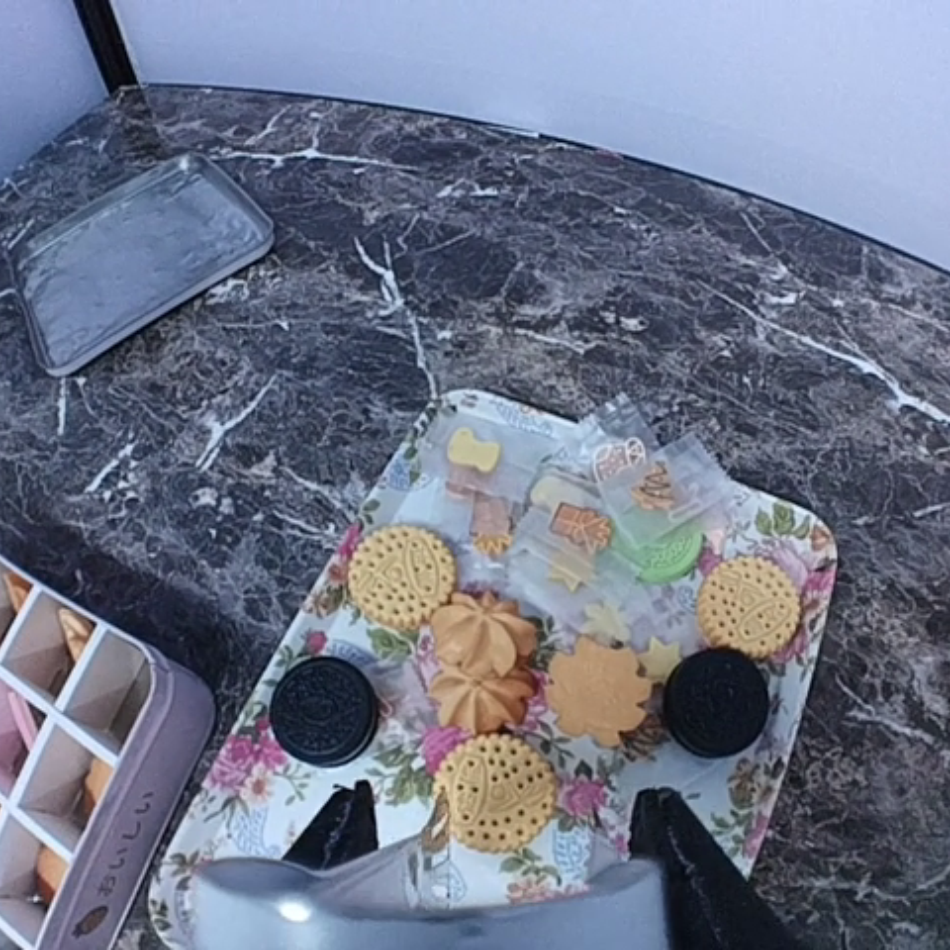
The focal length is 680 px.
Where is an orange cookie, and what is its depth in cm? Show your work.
Location: (596, 691)
Edge pixels: (552, 677), (641, 705)
Size in pixels = √((641 - 552)² + (705 - 677)²) = 93 px
Actual size ≈ 3.7 cm
Depth = focal length × actual size / size in pixels = 680 × 3.7 / 93 = 27.1 cm
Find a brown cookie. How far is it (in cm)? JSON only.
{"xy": [495, 782], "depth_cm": 24.4}
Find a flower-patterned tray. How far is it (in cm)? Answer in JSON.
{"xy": [250, 776], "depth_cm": 25.4}
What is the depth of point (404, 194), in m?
0.454
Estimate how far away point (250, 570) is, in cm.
30.8
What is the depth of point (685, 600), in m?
0.292
